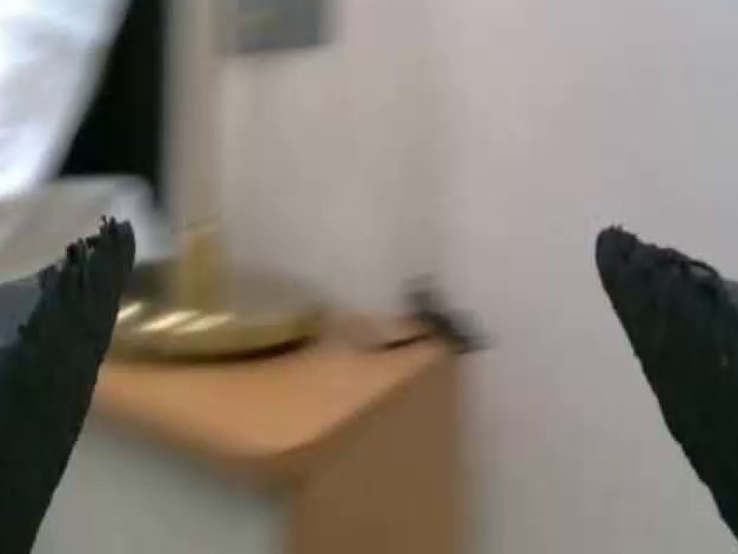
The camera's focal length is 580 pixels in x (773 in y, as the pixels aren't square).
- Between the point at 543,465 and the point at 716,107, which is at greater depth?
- The point at 543,465
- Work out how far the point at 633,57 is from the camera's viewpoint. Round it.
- Around 59 cm
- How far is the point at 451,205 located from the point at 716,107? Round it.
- Around 27 cm
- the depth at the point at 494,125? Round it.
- Around 66 cm
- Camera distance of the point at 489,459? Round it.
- Around 68 cm
